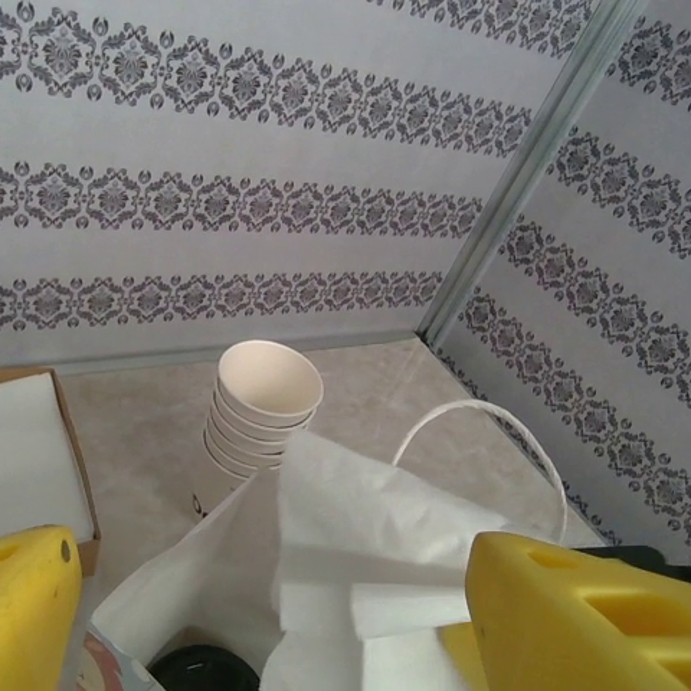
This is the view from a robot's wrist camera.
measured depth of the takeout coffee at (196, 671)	339 millimetres.
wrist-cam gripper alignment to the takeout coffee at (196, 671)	Left 46 millimetres, then down 251 millimetres.
